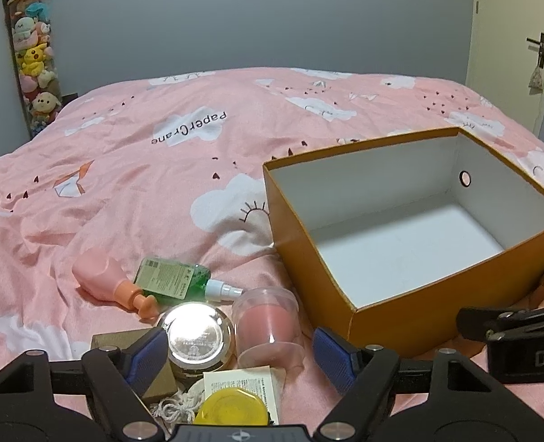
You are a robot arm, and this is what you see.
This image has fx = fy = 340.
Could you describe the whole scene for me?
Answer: An open brown box with a white interior sits on the right side of a wrinkled pink cloth, with nothing inside it. To its left is a cluster of small items, including a green container with a pale tip, a pink one and a round white-topped one. Dark gripper parts show along the bottom edge, and a bunch of colorful plush-like figures is in the upper left corner.
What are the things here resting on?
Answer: Rumpled pink patterned fabric
Which is the far one, the point at (138, 16) or the point at (268, 331)?
Answer: the point at (138, 16)
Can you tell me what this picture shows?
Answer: A gripper is positioned over a group of small items and an open, empty box with a white interior, all lying on pink fabric.
